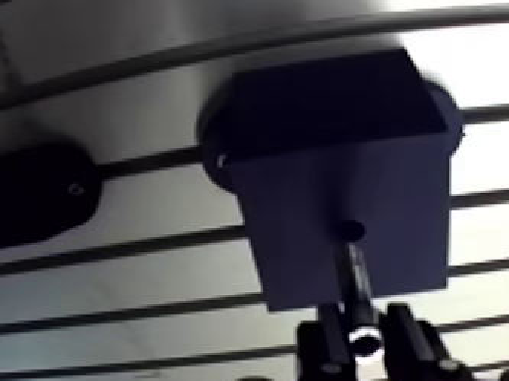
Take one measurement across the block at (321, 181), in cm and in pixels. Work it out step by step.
Real size ≈ 7.5 cm
Edge pixels: (233, 194), (450, 164)
Size in the image = √((450 - 233)² + (194 - 164)²) = 219 px
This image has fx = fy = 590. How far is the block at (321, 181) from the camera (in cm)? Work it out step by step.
Depth = focal length · real size / size in the image = 590 · 7.5 / 219 = 20.2 cm
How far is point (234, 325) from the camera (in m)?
0.35
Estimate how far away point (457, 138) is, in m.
0.25
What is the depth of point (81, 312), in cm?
34.8
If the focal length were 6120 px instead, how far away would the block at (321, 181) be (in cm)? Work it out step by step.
Depth = focal length · real size / size in the image = 6120 · 7.5 / 219 = 209.6 cm
